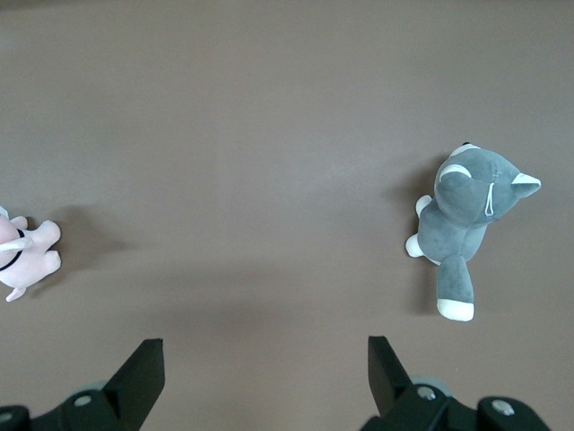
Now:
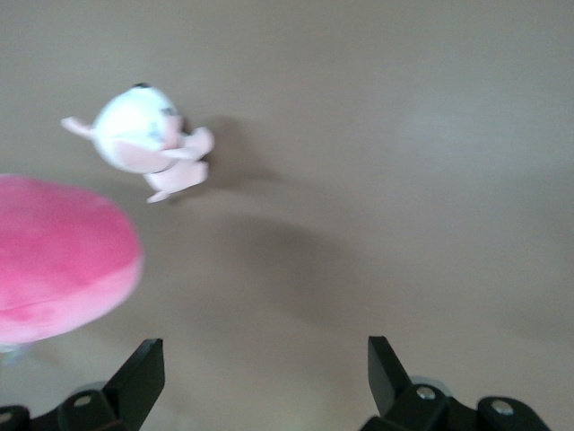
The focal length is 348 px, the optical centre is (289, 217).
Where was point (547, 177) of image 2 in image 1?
[331, 186]
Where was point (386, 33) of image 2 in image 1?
[181, 112]
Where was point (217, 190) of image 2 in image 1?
[75, 273]
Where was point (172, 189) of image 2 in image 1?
[26, 282]
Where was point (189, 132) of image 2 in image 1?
[34, 228]
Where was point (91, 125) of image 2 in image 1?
out of view
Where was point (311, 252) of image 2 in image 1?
[174, 301]
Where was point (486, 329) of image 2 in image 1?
[335, 319]
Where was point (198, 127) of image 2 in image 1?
[42, 222]
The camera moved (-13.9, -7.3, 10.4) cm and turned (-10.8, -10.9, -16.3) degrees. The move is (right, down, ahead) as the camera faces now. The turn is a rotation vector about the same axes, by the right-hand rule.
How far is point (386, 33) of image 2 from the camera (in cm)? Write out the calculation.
Same point in image 1: (181, 112)
Lens distortion: small
With the camera's turn undone = (181, 112) rotated by (10.8, 10.9, 16.3) degrees = (288, 22)
Parallax in x = 288 − 386 = -98 px
Pixels from centre = 288 − 289 = -1 px
Depth = (focal length × move right − pixels from centre × move ahead) ÷ parallax = (348 × (-13.9) − (-1) × 10.4) ÷ (-98) = (-4837.2 − (-10.4)) ÷ (-98) = -4826.8 ÷ (-98) = 49.3 cm
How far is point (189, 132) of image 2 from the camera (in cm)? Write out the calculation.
Same point in image 1: (34, 228)
Lens distortion: small
With the camera's turn undone = (34, 228) rotated by (10.8, 10.9, 16.3) degrees = (133, 107)
Parallax in x = 133 − 189 = -56 px
Pixels from centre = 133 − 289 = -156 px
Depth = (focal length × move right − pixels from centre × move ahead) ÷ parallax = (348 × (-13.9) − (-156) × 10.4) ÷ (-56) = (-4837.2 − (-1622.4)) ÷ (-56) = -3214.8 ÷ (-56) = 57.4 cm
